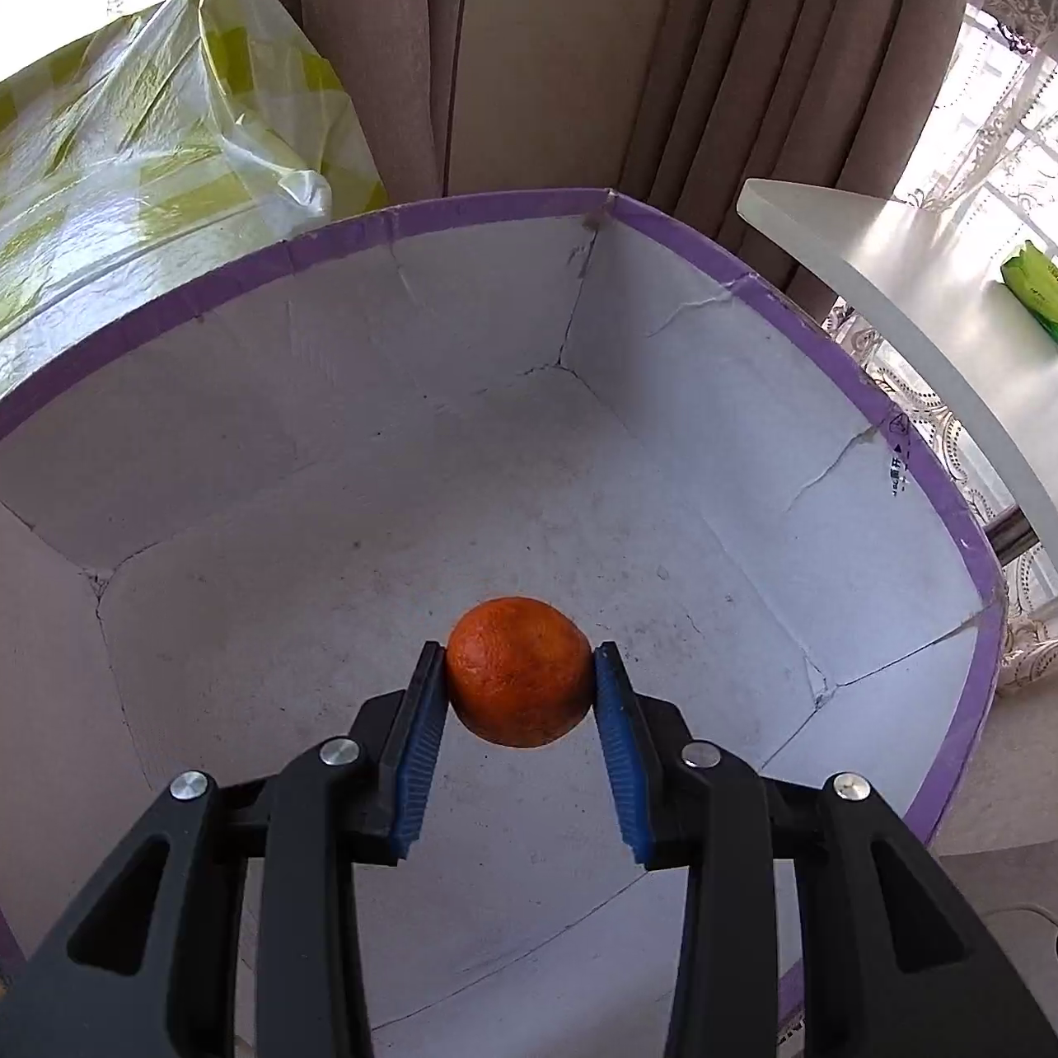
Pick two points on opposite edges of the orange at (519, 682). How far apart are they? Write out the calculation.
Physical span ≈ 3.6 cm
Opposite edges: (519, 596), (519, 746)
Span in pixels = 746 - 596 = 150 px
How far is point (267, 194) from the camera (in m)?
0.17
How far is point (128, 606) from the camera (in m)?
0.19
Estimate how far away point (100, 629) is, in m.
0.18
